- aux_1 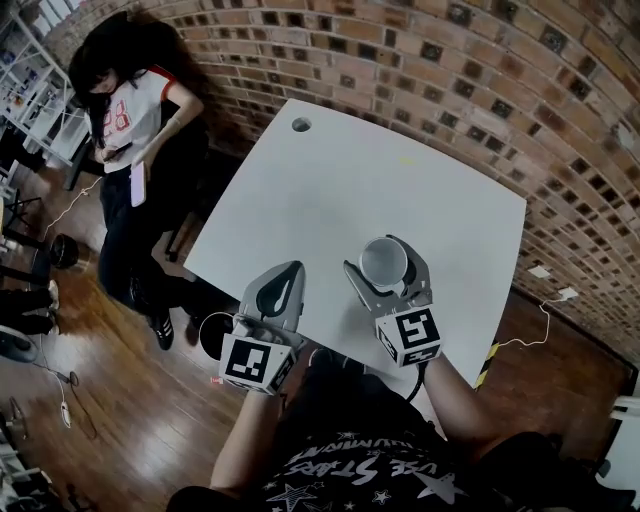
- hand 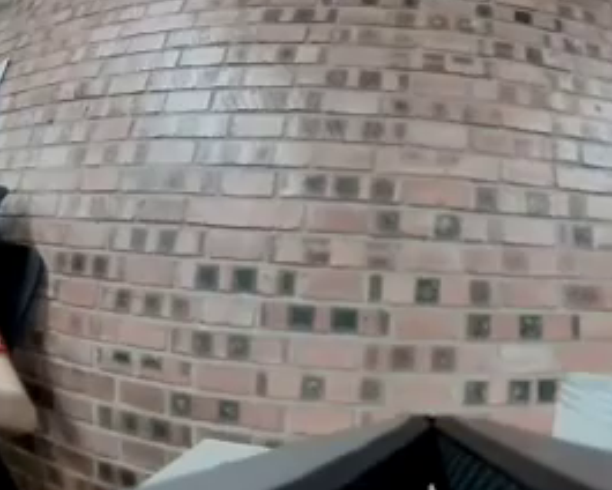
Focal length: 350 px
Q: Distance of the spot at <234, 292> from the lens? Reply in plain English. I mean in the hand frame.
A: Roughly 63.4 cm.
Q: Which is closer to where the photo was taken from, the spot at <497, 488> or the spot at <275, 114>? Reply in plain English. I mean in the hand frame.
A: The spot at <497, 488>, it seems.
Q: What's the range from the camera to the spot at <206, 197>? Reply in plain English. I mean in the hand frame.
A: It's 67.8 cm away.
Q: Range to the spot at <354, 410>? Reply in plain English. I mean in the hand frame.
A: Looks like 55.1 cm.
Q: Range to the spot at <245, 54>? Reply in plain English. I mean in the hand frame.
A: 72.3 cm from the camera.
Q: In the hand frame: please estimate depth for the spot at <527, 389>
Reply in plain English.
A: Looks like 48.5 cm.
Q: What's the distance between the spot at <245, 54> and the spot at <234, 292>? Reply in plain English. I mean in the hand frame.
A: 49.6 cm or so.
